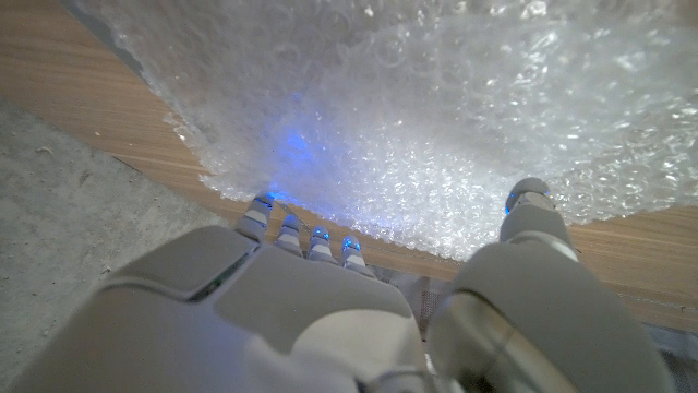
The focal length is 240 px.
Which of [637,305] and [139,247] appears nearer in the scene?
[139,247]

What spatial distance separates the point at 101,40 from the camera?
0.465ft

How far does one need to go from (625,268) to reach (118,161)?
2.198ft

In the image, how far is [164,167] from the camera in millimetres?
323

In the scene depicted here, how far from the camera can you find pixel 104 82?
0.585ft

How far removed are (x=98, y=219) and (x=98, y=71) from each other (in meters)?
0.258

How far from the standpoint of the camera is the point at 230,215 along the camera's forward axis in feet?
1.672

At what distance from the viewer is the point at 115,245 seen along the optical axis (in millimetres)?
354

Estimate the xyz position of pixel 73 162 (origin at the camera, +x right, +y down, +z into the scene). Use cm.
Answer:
(-34.4, -4.9, 29.8)

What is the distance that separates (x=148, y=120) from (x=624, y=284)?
61.8 centimetres

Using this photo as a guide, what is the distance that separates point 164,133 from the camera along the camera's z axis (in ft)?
0.766

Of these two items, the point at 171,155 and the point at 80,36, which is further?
the point at 171,155

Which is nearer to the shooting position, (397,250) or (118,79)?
(118,79)

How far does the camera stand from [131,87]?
0.177 metres

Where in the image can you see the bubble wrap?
(436, 109)

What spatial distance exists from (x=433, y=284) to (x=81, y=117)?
2.417 ft

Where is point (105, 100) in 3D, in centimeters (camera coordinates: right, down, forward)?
(-20.6, -8.0, 20.1)

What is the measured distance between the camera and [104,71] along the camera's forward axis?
167 mm
